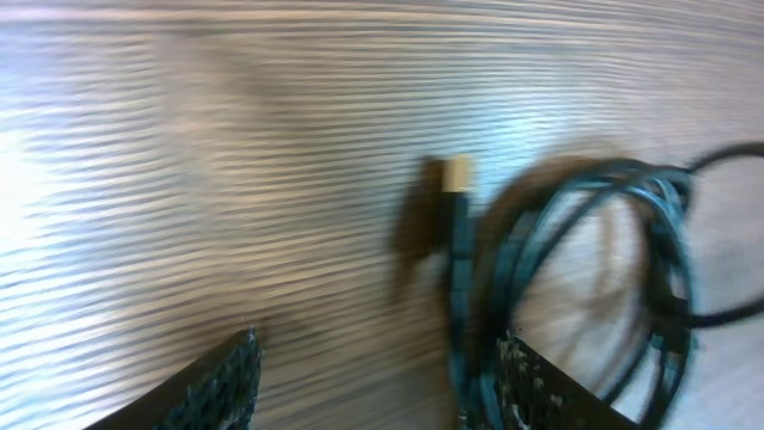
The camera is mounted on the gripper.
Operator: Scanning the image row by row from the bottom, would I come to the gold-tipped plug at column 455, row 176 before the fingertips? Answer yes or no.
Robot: No.
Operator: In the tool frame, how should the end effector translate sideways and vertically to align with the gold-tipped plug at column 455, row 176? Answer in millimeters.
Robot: It's 23 millimeters right and 30 millimeters up.
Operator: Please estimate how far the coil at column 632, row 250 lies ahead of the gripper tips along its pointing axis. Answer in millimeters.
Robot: 80 millimeters along the approach axis.
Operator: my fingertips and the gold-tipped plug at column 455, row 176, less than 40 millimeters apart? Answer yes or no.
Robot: No
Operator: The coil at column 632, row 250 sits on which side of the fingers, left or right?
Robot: Right, that's it.
